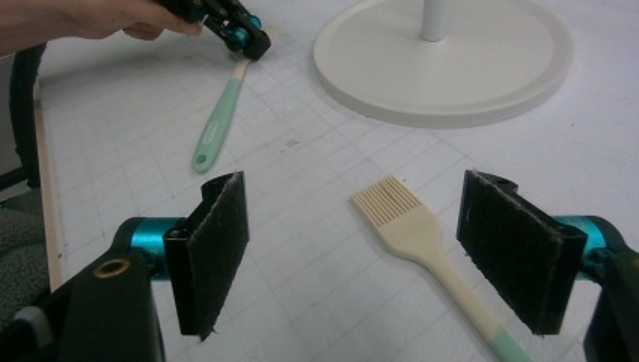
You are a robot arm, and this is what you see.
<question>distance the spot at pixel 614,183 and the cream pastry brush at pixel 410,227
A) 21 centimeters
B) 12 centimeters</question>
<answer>B) 12 centimeters</answer>
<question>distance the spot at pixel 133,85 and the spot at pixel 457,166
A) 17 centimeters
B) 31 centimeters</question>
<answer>B) 31 centimeters</answer>
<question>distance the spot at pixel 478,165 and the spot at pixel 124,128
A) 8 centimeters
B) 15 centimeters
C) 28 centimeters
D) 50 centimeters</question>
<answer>C) 28 centimeters</answer>
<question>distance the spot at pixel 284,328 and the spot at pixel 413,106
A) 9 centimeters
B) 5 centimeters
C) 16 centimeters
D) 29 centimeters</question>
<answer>C) 16 centimeters</answer>
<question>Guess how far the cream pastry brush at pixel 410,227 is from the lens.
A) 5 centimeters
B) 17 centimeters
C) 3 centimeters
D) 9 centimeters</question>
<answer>B) 17 centimeters</answer>
